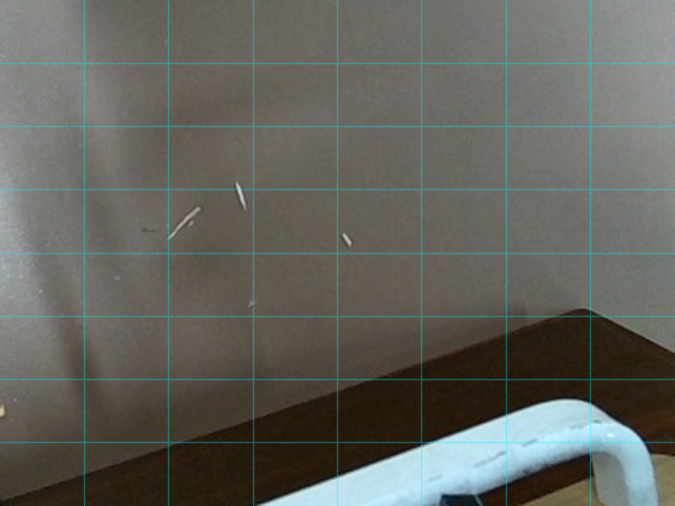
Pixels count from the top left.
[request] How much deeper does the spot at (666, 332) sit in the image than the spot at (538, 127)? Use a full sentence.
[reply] Along the viewing axis, the spot at (666, 332) lies beyond the spot at (538, 127) by 50 mm.
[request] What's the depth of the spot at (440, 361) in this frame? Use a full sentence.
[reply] The estimated depth of the spot at (440, 361) from the camera is 323 mm.
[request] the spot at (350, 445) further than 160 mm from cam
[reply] Yes.
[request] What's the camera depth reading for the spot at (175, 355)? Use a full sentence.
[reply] Seen from the camera, the spot at (175, 355) lies at a depth of 292 mm.
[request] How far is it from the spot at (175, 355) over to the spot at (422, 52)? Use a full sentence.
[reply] Going straight from the spot at (175, 355) to the spot at (422, 52) covers 155 mm.
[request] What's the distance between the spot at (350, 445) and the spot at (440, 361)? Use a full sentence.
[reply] Taking depth into account, the spot at (350, 445) and the spot at (440, 361) are 68 mm apart.
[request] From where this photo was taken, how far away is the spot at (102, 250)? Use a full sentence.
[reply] The range from the camera to the spot at (102, 250) is 273 mm.
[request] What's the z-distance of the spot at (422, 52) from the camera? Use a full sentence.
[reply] From the viewpoint of this photo, the spot at (422, 52) is 295 mm away.
